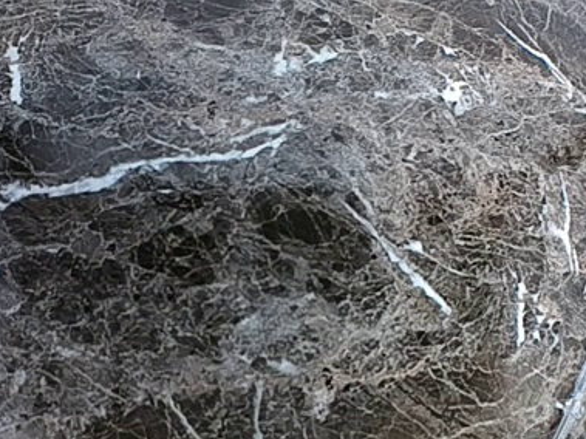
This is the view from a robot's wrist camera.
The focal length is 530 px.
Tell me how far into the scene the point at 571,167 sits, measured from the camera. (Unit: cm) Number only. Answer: 34.9
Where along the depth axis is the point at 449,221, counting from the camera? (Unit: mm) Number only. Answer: 302
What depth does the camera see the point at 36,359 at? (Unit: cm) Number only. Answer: 21.7
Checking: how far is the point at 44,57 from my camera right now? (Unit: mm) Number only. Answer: 260
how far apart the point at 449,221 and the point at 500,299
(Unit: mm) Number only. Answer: 56
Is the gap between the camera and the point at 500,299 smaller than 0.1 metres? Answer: no
